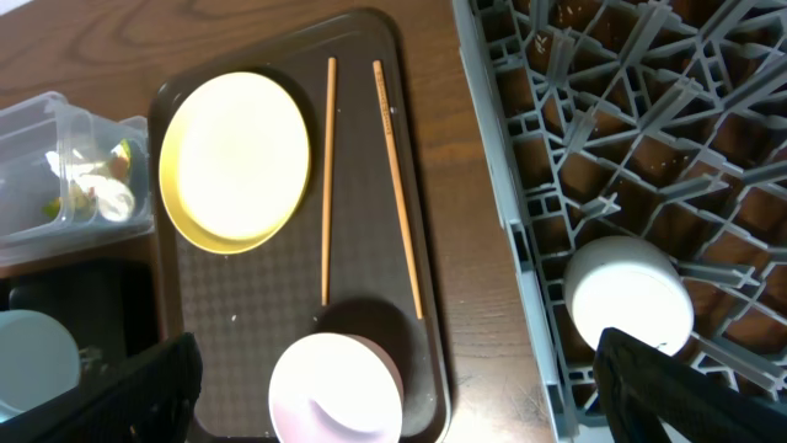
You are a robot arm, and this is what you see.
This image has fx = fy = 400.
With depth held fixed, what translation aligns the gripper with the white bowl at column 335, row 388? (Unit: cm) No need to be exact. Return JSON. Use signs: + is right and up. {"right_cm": -5, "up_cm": -22}
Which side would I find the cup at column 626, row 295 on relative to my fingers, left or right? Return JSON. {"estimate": "right"}
